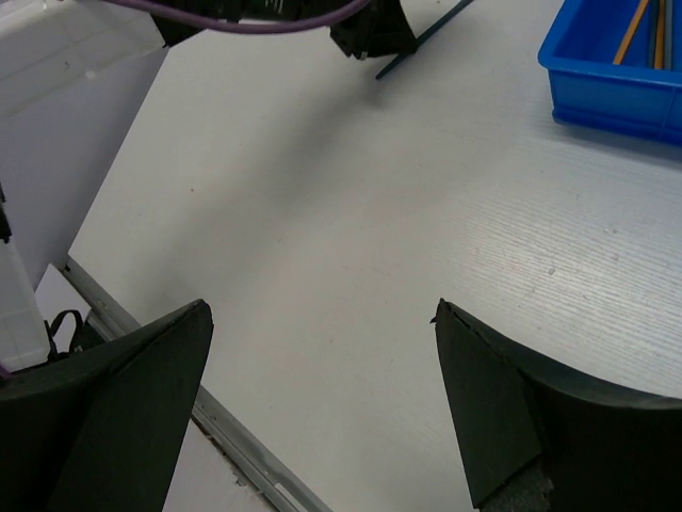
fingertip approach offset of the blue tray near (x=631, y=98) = 20.3 centimetres
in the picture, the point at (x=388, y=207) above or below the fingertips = above
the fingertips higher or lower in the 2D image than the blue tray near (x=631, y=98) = lower
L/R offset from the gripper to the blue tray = 21.7 centimetres to the right
